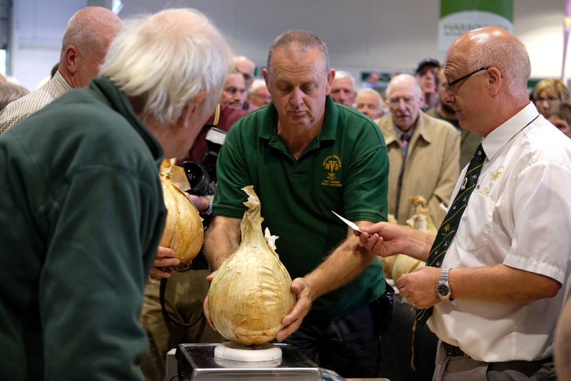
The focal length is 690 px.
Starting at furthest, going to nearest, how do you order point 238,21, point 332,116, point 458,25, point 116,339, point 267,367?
point 238,21 → point 458,25 → point 332,116 → point 267,367 → point 116,339

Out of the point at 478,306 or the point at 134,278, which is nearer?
the point at 134,278

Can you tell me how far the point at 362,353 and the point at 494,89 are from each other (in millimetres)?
1228

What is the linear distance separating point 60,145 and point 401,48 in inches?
376

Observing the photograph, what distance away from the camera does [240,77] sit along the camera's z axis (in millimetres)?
5258

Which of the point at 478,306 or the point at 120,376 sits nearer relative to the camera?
the point at 120,376

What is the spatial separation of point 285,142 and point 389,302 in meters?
0.81

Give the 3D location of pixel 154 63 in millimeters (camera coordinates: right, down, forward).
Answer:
(-257, -248, 1357)

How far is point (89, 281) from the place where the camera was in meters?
1.19

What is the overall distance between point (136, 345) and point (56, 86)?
1806 mm

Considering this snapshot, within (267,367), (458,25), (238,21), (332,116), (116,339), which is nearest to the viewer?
(116,339)

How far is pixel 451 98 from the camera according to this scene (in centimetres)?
228

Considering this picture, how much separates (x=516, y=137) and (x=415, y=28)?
28.1ft

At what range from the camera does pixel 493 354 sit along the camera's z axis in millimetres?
2080

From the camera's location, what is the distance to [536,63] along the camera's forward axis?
34.4ft

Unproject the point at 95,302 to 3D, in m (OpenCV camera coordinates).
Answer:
(-0.33, 0.19, 1.19)

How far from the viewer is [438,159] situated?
4.86 meters

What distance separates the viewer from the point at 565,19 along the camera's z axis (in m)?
9.12

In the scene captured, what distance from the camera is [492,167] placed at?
7.19ft

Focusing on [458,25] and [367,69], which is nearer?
[458,25]

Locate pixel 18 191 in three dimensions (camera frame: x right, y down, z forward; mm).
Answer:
(-476, 1, 1237)

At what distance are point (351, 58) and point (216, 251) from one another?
8.02 metres

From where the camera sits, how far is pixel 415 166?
16.0 ft
